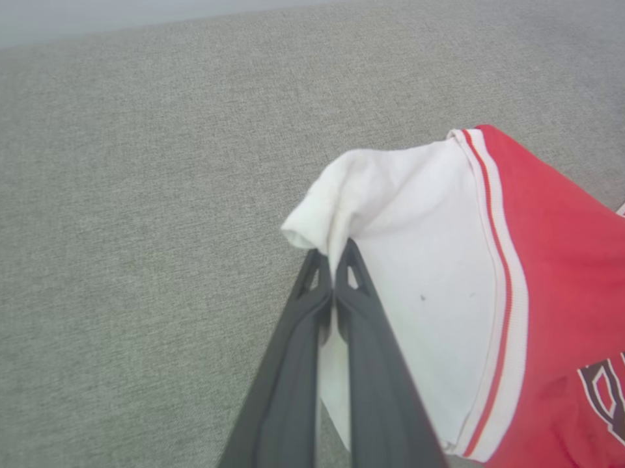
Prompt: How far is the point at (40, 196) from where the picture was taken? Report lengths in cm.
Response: 20.8cm

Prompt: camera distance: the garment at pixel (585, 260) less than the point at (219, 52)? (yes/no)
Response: Yes

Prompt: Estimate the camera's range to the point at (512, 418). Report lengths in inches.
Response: 5.5in

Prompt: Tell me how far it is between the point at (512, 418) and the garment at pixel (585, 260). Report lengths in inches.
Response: 3.8in

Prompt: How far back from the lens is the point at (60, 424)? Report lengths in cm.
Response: 16.0cm

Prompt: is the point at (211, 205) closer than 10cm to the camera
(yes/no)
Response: No

